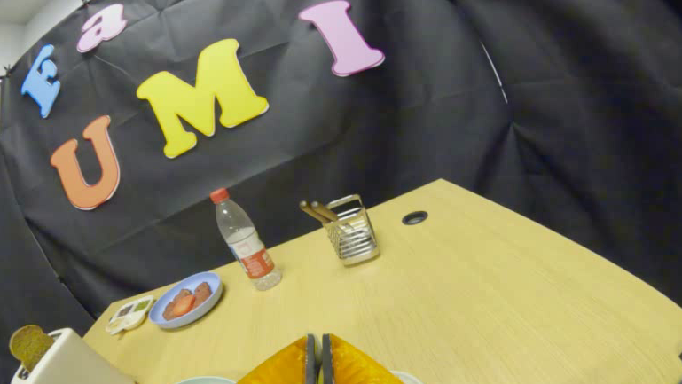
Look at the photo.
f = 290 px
Query: distance camera the point at (191,310)
[millimetres] Roughly is fine. Write numbers in words.
Result: four hundred fifty-seven millimetres
Query: Which sits further from the lens, the point at (276,311) or the point at (474,172)?
Result: the point at (474,172)
Query: Estimate how far from the lens the point at (318,35) is. [millimetres] Roughly is fine. Write numbers in words.
Result: seven hundred thirty-six millimetres
Query: What's the distance from my viewpoint to the point at (281,232), in millimetres? Roughly is fine. Write numbers in words.
Result: eight hundred forty-eight millimetres
Query: how far away is the point at (128,69) from the camera in this shot
[millimetres] Roughly is fine. Write numbers in words.
Result: six hundred forty-five millimetres
Query: In three-dimensional space, how far apart are the point at (474,172) and the point at (276,311), in millimetres? Roughly is fine. Write numbers in words.
Result: seven hundred sixty-seven millimetres
Query: What is the depth value of the point at (239,157), in millimetres? Roughly is fine. Write numbers in words.
Result: seven hundred eighty-six millimetres
